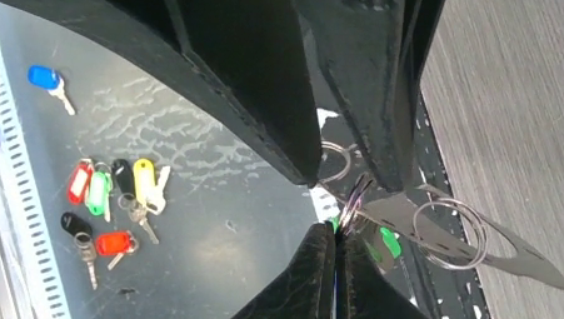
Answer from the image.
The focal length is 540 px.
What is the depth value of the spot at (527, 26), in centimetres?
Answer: ~42.3 cm.
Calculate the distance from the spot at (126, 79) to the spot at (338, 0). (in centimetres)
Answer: ~55.4 cm.
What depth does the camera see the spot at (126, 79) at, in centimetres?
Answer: ~60.3 cm.
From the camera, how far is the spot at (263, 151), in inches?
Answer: ~5.5 in.
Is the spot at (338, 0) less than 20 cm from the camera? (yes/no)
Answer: Yes.
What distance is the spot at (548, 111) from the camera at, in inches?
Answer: ~16.4 in.
